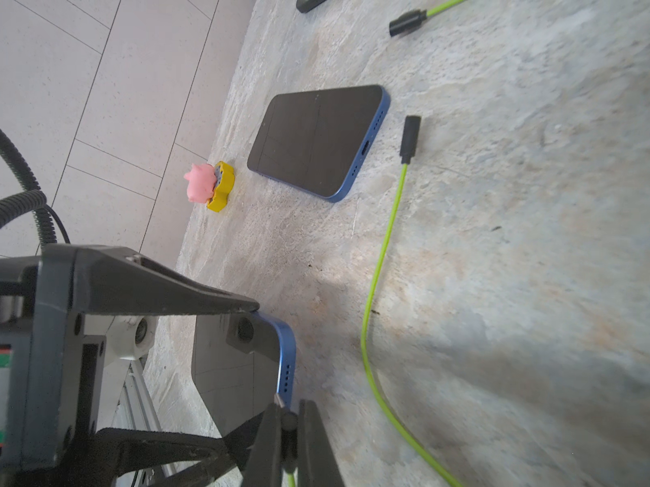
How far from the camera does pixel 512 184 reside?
0.389 ft

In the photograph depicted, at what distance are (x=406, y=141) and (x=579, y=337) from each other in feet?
0.313

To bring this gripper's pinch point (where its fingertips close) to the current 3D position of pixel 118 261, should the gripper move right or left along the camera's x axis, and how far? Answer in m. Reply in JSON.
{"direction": "left", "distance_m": 0.071}

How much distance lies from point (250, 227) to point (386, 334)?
6.69 inches

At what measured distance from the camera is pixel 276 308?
7.76 inches

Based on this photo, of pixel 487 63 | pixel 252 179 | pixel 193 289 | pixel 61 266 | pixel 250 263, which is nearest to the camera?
pixel 61 266

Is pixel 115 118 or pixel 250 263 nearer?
pixel 250 263

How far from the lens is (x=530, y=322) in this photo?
102mm

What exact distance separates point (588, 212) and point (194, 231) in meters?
0.385

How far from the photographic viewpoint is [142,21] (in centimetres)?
40.7

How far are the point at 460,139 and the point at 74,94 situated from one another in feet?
1.628

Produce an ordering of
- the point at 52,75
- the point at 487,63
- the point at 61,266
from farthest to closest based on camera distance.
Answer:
the point at 52,75 > the point at 487,63 > the point at 61,266

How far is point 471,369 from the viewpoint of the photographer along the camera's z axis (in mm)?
108

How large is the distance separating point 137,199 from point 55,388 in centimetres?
40.8

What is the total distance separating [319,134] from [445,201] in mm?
108

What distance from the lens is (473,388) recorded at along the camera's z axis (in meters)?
0.106

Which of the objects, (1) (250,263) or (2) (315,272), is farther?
(1) (250,263)

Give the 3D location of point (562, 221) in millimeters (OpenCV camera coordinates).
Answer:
(79, -6, 105)

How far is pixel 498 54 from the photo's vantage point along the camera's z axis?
0.456 feet

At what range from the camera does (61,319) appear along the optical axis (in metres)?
0.085

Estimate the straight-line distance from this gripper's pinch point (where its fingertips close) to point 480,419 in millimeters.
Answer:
63

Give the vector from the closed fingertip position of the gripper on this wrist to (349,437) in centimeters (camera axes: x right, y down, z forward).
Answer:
(1.9, 3.2, 4.0)

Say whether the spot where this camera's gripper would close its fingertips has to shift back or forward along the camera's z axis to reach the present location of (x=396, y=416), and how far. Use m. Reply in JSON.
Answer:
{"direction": "forward", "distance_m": 0.028}

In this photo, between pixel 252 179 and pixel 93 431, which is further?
pixel 252 179

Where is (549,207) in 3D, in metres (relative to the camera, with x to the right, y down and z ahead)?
(0.078, -0.011, 0.108)

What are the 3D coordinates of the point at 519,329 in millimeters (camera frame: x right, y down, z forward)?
(66, 28, 103)

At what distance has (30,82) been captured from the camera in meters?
0.324
